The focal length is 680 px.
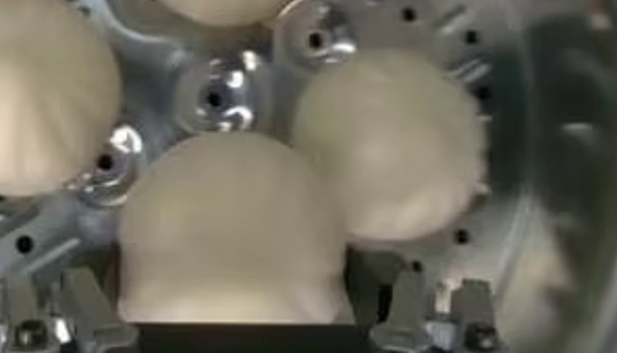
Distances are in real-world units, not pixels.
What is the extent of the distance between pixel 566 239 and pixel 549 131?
4.7 cm

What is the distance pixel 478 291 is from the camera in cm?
18.2

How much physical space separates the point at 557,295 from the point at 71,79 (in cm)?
18.1

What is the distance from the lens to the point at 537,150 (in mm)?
296

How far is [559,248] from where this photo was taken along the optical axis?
0.265 m

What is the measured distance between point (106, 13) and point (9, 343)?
0.163 m

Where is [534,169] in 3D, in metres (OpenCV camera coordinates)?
(0.090, -0.004, 0.295)

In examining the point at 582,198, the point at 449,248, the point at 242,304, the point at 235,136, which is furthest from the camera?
the point at 449,248

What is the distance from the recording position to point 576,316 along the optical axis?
0.240m

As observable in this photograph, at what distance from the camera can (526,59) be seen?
300 millimetres

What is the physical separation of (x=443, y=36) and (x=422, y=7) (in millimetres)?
15

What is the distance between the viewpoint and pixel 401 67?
258mm

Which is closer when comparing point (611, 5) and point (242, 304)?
point (242, 304)

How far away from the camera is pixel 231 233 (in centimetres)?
22.0

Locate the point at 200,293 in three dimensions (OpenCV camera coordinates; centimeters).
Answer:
(-3.4, 3.6, 21.2)

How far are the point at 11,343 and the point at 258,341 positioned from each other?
56mm

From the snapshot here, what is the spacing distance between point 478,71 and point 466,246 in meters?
0.074

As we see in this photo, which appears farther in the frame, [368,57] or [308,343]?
[368,57]

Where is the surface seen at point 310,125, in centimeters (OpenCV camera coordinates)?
(0.0, -2.0, 26.2)

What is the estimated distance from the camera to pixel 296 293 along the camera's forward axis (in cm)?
21.9

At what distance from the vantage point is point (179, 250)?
0.712ft

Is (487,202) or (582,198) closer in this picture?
(582,198)

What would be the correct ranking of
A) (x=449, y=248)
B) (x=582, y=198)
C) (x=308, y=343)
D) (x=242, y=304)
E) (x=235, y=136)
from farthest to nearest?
(x=449, y=248)
(x=582, y=198)
(x=235, y=136)
(x=242, y=304)
(x=308, y=343)
